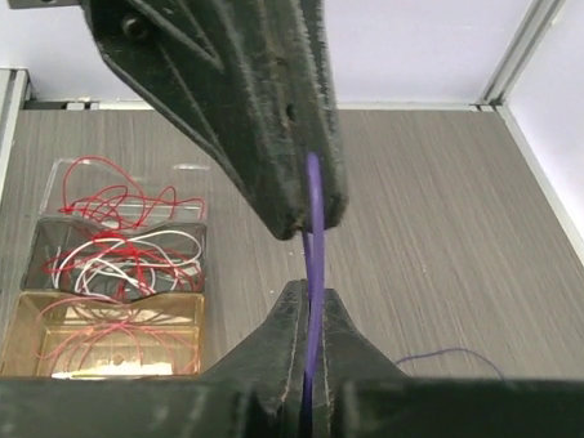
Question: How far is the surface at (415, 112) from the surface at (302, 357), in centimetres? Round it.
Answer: ~73 centimeters

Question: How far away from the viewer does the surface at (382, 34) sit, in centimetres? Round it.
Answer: ~74 centimeters

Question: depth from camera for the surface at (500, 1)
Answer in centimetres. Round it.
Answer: ~72 centimeters

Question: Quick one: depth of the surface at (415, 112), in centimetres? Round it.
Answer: ~77 centimeters

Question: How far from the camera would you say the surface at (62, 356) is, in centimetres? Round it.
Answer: ~48 centimeters

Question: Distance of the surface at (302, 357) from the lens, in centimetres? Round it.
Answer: ~9 centimeters

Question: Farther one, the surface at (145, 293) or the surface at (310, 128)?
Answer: The surface at (145, 293)

